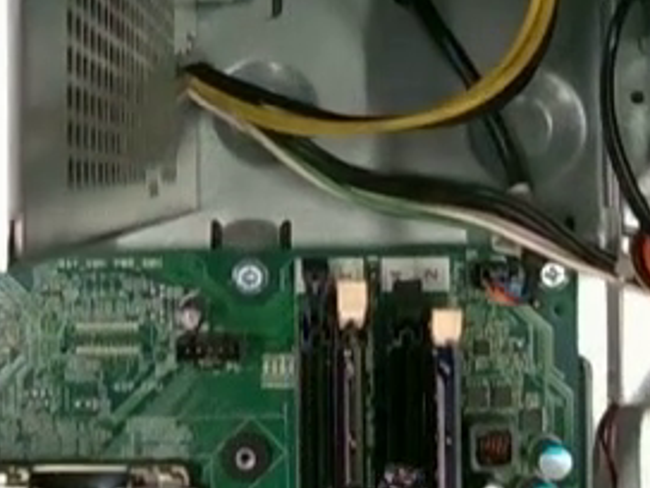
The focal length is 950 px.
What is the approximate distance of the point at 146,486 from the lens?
0.229 m

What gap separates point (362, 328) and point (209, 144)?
2.37 inches

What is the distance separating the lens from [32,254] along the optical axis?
0.091m

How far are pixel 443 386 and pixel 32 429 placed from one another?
0.099m

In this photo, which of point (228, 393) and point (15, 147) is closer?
point (15, 147)

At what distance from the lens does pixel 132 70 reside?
0.148 m

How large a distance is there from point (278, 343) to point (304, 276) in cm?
1.8

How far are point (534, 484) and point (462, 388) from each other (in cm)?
2.8

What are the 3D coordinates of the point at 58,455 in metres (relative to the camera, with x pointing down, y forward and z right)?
(0.051, 0.231, -0.064)

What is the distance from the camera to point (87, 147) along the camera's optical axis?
0.115 m

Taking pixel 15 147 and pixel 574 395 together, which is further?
pixel 574 395

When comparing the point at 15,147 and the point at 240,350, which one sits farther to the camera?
the point at 240,350

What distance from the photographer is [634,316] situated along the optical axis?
0.778 feet

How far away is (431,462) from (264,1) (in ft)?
0.390

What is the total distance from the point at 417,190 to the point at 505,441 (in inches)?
2.45

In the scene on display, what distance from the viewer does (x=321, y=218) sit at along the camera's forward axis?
238 millimetres

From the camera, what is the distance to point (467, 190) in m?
0.227

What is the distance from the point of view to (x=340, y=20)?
237 millimetres

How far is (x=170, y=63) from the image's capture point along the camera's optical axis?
0.189 metres

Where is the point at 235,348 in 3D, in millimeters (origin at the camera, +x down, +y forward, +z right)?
(24, 226, -21)

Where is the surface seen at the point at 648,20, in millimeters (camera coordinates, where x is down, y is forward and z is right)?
(-55, 229, 80)
